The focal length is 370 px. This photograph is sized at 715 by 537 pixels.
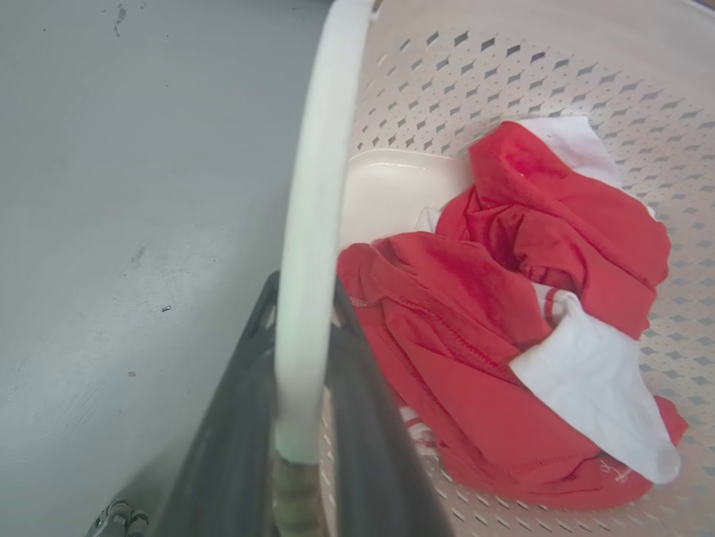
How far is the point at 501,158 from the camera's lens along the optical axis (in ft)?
0.800

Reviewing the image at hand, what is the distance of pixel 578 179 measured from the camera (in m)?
0.245

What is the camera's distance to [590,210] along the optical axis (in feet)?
0.780

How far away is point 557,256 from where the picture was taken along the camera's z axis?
21.4cm

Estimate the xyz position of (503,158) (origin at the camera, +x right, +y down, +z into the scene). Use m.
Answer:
(0.093, -0.071, 0.244)

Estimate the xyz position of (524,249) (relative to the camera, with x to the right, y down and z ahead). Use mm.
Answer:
(95, -11, 222)

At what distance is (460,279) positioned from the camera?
224mm

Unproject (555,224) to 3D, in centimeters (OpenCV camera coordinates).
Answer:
(11.2, -2.6, 22.1)

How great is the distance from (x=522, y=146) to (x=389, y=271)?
118mm

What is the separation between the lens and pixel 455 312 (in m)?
0.213

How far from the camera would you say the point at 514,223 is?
0.770 feet

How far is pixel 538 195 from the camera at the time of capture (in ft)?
0.770

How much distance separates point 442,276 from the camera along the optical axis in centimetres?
22.6
